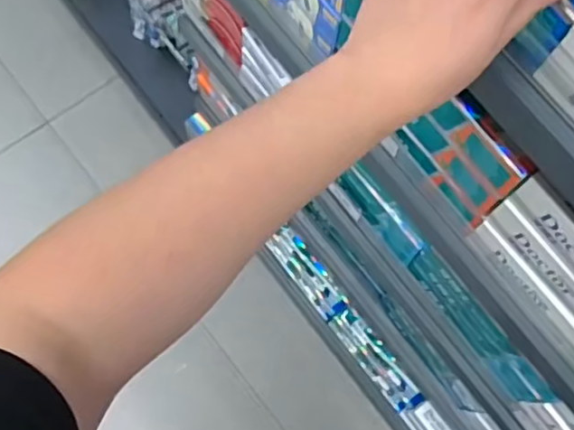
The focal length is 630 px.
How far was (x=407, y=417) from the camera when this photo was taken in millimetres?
1171

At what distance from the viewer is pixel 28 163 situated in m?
1.533

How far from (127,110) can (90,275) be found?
127.7 centimetres

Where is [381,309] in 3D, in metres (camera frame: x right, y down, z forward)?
(0.165, 0.166, 1.083)

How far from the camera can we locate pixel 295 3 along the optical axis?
2.258ft

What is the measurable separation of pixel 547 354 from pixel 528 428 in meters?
0.217

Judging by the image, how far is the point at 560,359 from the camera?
0.640 metres

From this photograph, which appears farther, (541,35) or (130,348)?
(541,35)

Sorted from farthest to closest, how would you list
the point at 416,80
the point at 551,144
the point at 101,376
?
the point at 551,144
the point at 416,80
the point at 101,376

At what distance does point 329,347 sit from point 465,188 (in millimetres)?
763

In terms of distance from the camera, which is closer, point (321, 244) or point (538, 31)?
point (538, 31)

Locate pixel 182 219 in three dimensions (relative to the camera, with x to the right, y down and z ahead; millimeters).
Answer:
(-55, 3, 327)

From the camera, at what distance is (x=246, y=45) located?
2.898 ft

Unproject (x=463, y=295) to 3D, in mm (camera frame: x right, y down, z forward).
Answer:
(216, 101, 768)

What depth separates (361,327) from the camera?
3.891ft

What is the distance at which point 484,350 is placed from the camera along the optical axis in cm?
79.4

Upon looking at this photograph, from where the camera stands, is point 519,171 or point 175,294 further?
point 519,171

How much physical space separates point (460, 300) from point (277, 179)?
1.646 ft

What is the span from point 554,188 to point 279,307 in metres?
0.952

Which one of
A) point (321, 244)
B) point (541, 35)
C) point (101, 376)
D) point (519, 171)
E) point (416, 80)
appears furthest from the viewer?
point (321, 244)

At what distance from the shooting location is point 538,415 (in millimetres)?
776

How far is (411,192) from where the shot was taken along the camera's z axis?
2.306ft

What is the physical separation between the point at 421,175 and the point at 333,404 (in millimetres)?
833
